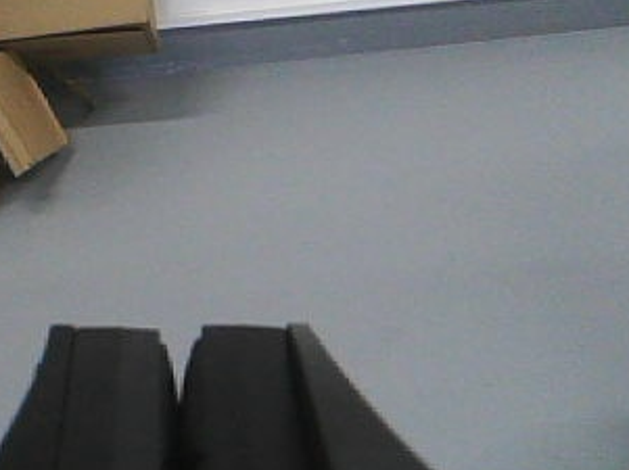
I want the depth gap: how far behind pixel (414, 345) is pixel (318, 115), in metres? Reply in plain English. 0.58 meters more distance.
Tell me the distance from the viewpoint to pixel (356, 63). Answer in metres. Reply in plain English. Looks like 2.30 meters.
If I'm looking through this camera, how far away is pixel (341, 155), in metres? Reply in plain English. I'd estimate 1.97 meters.
what is distance of pixel (406, 101) to the camera
Answer in metres. Reply in plain English. It's about 2.14 meters away.
